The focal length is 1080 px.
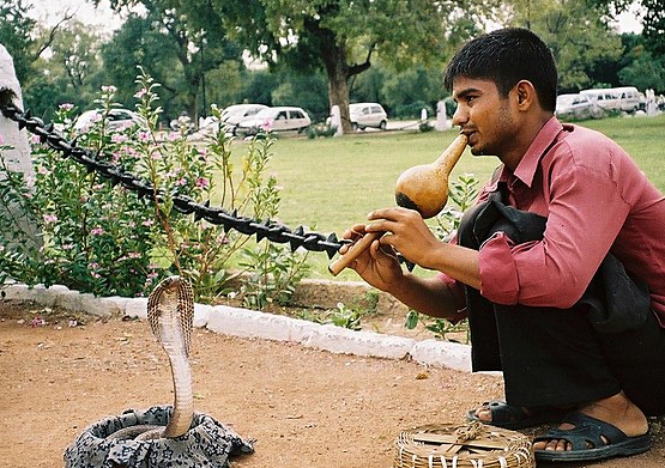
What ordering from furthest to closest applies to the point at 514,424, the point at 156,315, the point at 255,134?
the point at 255,134
the point at 514,424
the point at 156,315

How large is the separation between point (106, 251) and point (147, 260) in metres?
0.26

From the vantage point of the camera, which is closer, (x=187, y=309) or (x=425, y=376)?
(x=187, y=309)

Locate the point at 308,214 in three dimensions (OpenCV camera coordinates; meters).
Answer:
(-0.24, -0.19, 10.92)

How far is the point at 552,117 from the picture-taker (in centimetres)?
337

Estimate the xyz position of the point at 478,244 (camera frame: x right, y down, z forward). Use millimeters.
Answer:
(461, 34, 3398)

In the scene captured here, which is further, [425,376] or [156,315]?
[425,376]

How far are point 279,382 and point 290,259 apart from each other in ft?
5.85

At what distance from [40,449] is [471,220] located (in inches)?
66.9

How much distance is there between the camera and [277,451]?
3.65 meters

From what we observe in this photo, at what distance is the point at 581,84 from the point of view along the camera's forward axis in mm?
60684

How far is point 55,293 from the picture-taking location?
647 centimetres

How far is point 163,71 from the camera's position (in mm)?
55665

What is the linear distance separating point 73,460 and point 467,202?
2.75 meters

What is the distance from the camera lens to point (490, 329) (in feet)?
11.5

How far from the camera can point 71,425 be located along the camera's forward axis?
4.07 metres

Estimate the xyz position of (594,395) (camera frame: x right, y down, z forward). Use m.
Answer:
(0.80, 0.50, 3.29)

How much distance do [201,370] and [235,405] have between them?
63cm

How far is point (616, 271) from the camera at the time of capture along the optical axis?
10.4 ft

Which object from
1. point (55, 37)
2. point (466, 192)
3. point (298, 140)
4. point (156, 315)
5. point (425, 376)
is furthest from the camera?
point (55, 37)

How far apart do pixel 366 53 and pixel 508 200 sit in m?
52.1

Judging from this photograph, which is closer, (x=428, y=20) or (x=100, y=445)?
(x=100, y=445)

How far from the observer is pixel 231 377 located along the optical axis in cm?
473
